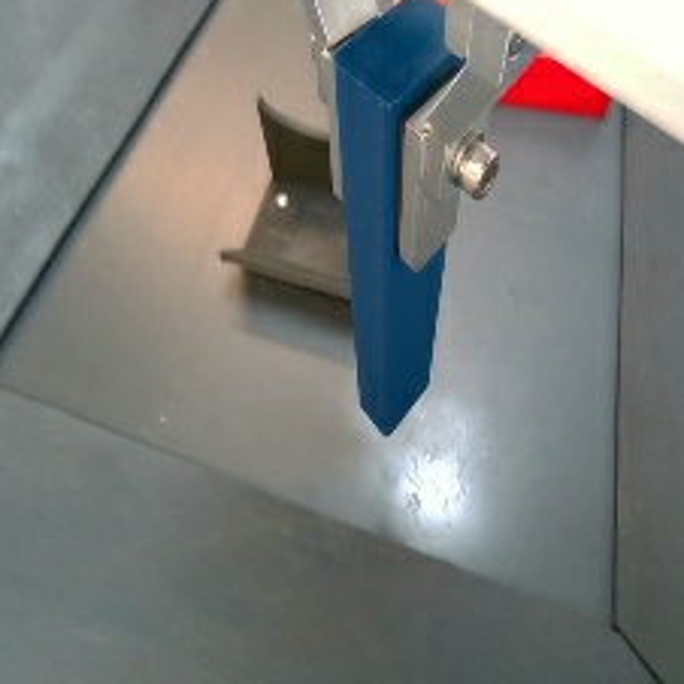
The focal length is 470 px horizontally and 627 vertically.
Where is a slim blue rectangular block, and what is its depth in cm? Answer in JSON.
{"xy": [401, 59], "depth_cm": 12.1}
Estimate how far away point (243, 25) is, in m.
0.577
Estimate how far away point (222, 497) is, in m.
0.321
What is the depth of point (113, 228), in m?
0.453
